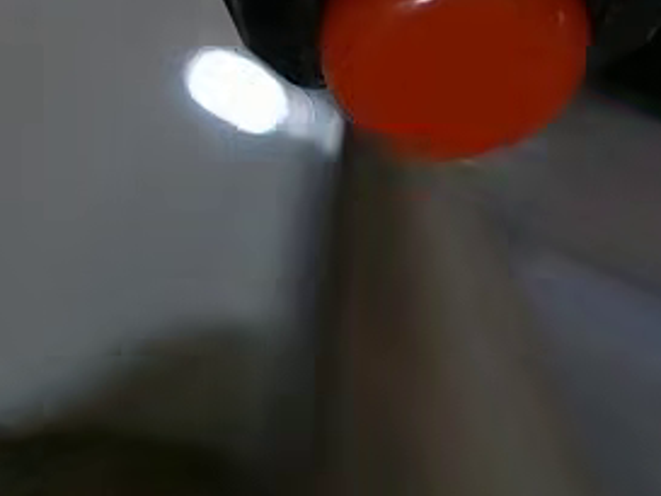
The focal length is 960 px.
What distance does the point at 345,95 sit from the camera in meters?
0.09

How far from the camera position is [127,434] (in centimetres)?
87.8

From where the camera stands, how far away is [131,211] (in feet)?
2.71

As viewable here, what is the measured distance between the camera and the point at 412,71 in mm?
81

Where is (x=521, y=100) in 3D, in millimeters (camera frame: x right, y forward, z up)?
(17, 83, 13)

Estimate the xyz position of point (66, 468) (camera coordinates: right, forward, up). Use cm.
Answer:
(-21.7, 81.3, -18.1)

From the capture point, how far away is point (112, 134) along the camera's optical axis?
0.80 meters

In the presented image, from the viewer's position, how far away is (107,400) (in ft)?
2.93

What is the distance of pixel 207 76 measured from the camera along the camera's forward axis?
0.78 metres

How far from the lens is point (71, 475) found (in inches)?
31.73

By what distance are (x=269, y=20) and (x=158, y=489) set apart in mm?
752

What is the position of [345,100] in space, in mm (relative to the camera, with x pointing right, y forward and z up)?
(1, 86, 13)

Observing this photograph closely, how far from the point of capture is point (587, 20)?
8.1 cm
